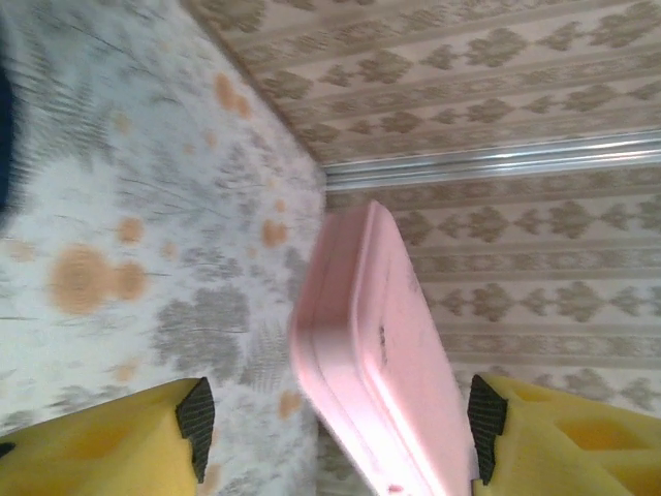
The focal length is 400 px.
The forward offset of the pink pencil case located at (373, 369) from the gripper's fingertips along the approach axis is 2.0 cm.
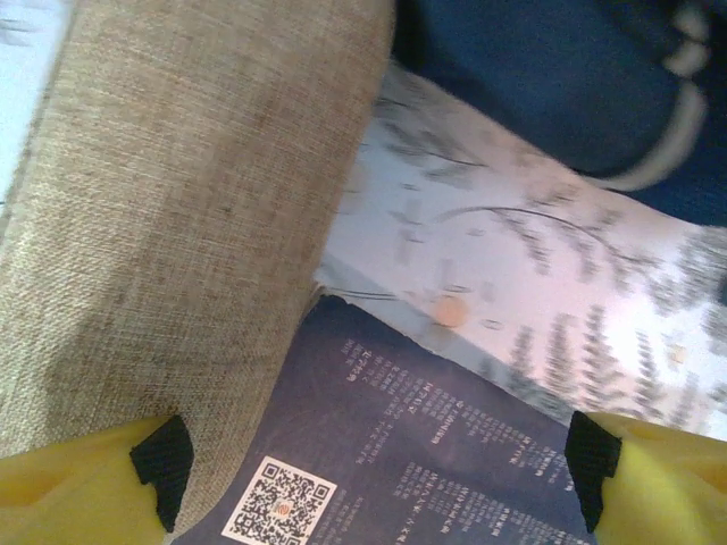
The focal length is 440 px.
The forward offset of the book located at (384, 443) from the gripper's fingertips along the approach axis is 3.0 cm.
